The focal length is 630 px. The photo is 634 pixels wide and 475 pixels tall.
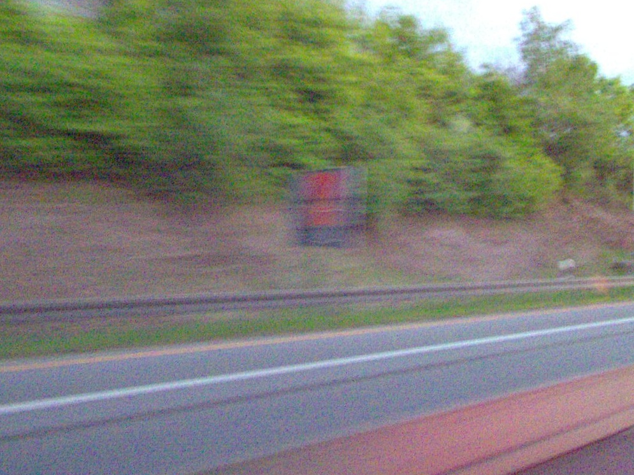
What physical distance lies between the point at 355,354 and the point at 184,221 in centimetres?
1026

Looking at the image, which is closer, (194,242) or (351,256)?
(194,242)

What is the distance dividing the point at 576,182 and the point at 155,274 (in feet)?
109

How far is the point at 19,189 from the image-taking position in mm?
16509

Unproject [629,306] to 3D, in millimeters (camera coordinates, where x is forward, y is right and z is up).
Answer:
(17841, 8919, -1897)

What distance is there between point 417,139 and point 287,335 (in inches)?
683

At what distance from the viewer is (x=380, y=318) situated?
1364 centimetres

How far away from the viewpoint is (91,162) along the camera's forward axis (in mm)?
19016

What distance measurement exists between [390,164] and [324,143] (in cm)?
251

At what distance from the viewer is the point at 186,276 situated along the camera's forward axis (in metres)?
15.9

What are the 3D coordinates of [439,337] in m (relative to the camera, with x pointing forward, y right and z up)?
(11.31, 2.22, -1.73)

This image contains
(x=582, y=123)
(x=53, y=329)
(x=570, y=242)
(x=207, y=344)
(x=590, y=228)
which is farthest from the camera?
(x=582, y=123)

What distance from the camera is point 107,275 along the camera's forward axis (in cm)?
1473

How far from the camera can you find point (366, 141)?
24183 mm

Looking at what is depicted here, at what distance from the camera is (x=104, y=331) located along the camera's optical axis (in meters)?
11.8

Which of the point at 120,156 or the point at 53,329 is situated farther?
the point at 120,156

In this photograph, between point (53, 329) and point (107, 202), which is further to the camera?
point (107, 202)

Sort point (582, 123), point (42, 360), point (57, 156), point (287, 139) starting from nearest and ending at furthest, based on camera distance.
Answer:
1. point (42, 360)
2. point (57, 156)
3. point (287, 139)
4. point (582, 123)

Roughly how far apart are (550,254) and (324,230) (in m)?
16.1

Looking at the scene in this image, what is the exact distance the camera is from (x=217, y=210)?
64.1 ft

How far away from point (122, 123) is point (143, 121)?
1.76 ft

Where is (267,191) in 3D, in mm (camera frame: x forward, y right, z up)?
(21998, -1689, 1533)

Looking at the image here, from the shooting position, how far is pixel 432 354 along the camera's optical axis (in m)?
9.31
